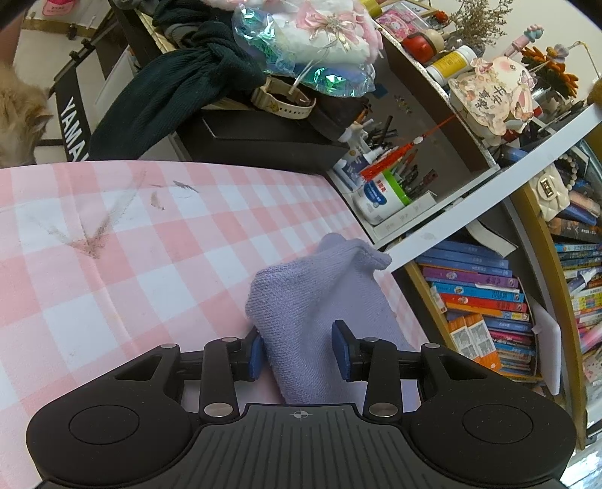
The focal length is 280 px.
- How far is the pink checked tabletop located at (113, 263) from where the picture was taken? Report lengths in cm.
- 10.7 centimeters
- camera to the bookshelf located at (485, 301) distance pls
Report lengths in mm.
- 520 millimeters
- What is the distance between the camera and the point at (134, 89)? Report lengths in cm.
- 21.6 centimeters
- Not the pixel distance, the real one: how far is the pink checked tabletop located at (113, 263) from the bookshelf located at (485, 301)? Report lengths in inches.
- 25.5 inches
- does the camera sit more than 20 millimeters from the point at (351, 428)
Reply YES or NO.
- YES
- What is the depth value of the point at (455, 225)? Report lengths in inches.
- 17.4 inches
